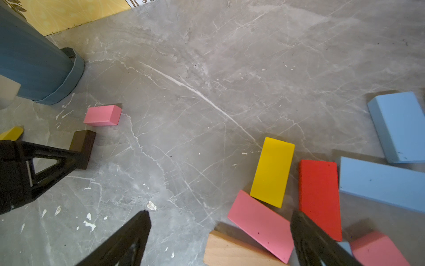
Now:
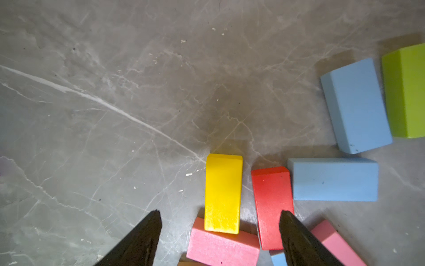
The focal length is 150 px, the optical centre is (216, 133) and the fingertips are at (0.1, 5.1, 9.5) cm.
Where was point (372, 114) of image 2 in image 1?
[418, 132]
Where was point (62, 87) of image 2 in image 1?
[180, 82]
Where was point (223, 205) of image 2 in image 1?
[271, 181]
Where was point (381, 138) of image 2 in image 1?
out of view
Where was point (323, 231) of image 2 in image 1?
[372, 233]
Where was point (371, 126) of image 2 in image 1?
[418, 140]
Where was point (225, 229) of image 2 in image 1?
[269, 201]
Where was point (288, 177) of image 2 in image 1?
[335, 168]
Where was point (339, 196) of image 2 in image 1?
[388, 197]
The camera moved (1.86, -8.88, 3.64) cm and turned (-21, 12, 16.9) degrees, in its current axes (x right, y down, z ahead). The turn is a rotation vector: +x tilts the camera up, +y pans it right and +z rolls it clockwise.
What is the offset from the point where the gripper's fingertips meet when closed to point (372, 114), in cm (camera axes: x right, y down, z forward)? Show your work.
Same point in image 1: (418, 132)
Lens distortion: small
Without the rotation = (418, 132) rotated by (21, -12, -16.9) degrees = (352, 31)
Disparity in y = 31 − 114 = -83 px
Pixels from centre = 31 − 133 = -102 px
Depth = (focal length × move down − pixels from centre × move ahead) ÷ disparity = (150 × (-8.88) − (-102) × 3.64) ÷ (-83) = (-1332 − (-371.28)) ÷ (-83) = -960.72 ÷ (-83) = 11.6 cm
Right of the camera = (x − centre x) × depth ÷ focal length = (372 − 216) × 11.6 ÷ 150 = 12.1 cm
Down from the camera = (y − centre y) × depth ÷ focal length = (114 − 133) × 11.6 ÷ 150 = -1.5 cm
Offset = (right, down, depth) − fingertips = (12.1, -1.5, 11.6) − (0.1, 5.1, 9.5) = (12.0, -6.6, 2.1) cm
Between the fingers? no
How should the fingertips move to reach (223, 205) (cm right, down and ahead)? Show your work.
Same point in image 1: (271, 181)
Lens distortion: small
Without the rotation = (271, 181) rotated by (21, -12, -16.9) degrees = (239, 112)
Disparity in y = 112 − 205 = -93 px
Pixels from centre = 112 − 133 = -21 px
Depth = (focal length × move down − pixels from centre × move ahead) ÷ disparity = (150 × (-8.88) − (-21) × 3.64) ÷ (-93) = (-1332 − (-76.44)) ÷ (-93) = -1255.56 ÷ (-93) = 13.5 cm
Right of the camera ≈ 0.6 cm
Down from the camera ≈ 6.0 cm
Offset = (right, down, depth) − fingertips = (0.6, 6.0, 13.5) − (0.1, 5.1, 9.5) = (0.5, 0.9, 4.0) cm
Between the fingers? no
